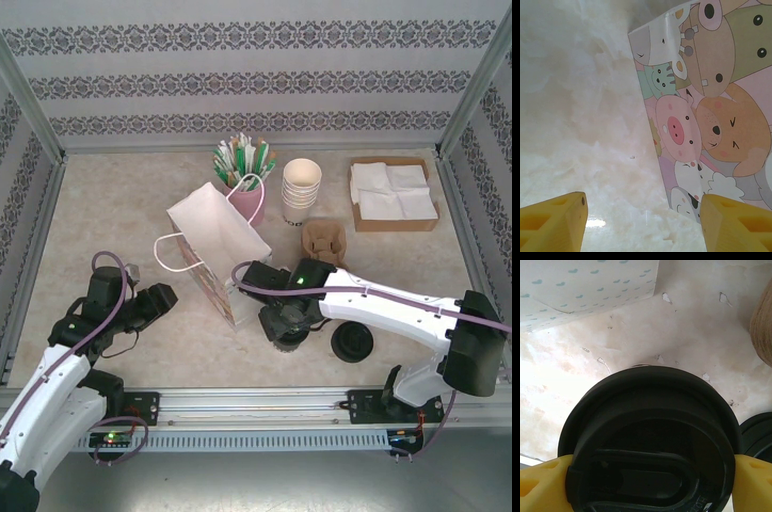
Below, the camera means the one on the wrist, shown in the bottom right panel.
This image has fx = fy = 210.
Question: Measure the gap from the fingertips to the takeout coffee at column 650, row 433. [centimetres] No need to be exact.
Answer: roughly 2 centimetres

